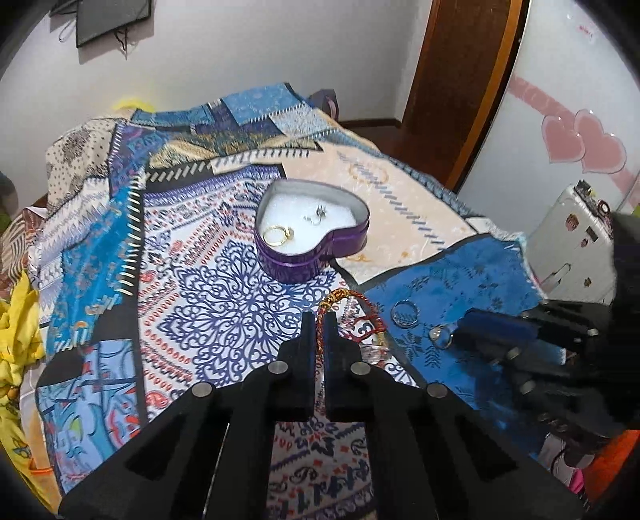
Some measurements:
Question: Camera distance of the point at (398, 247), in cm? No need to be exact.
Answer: 22 cm, roughly.

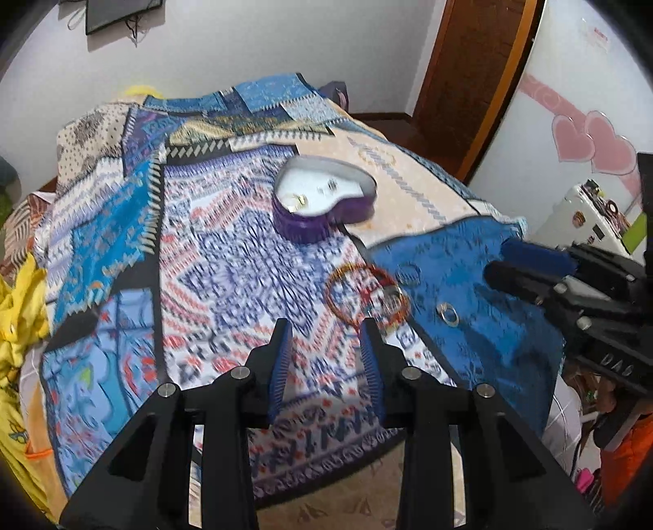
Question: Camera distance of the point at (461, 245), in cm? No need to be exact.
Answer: 21 cm, roughly.

